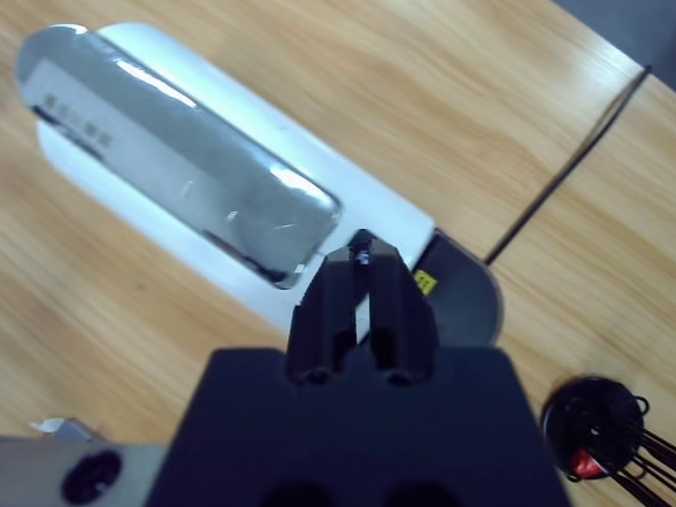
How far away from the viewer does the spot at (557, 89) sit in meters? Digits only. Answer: 0.364
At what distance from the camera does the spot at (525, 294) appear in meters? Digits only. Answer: 0.356
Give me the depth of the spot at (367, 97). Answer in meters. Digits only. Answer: 0.381
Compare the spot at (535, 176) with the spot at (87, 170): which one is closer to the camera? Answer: spot at (87, 170)
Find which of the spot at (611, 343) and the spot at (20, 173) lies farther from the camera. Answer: spot at (20, 173)
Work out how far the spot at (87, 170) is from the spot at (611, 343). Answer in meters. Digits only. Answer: 0.472
